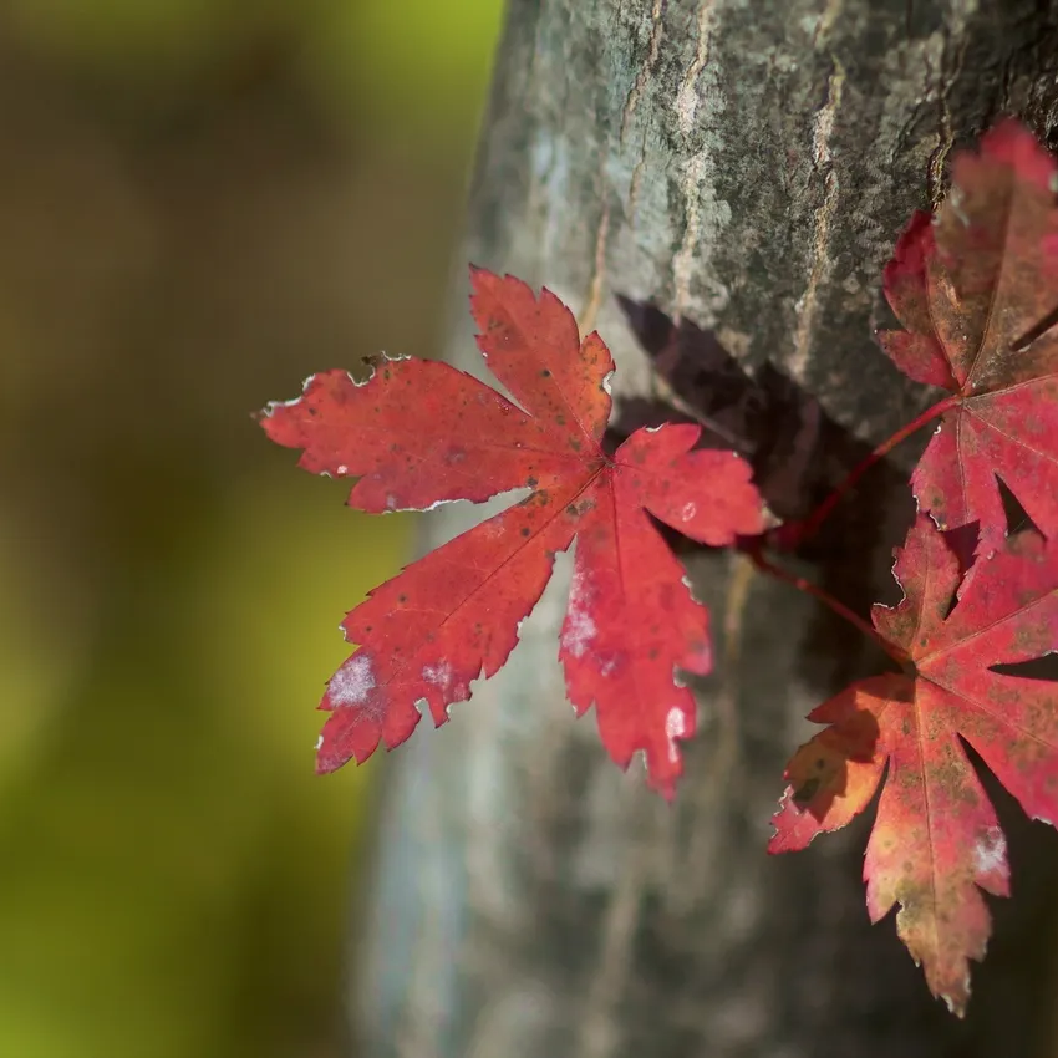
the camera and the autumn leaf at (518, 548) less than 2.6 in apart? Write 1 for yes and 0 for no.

0

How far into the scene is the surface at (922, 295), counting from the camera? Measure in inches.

About 4.9 in.

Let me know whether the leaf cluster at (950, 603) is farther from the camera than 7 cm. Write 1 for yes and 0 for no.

1

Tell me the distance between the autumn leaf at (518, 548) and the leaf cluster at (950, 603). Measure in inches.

Just about 1.7 in.

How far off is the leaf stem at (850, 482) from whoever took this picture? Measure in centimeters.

14.2 cm.

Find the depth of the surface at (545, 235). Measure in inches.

Its depth is about 5.9 in.

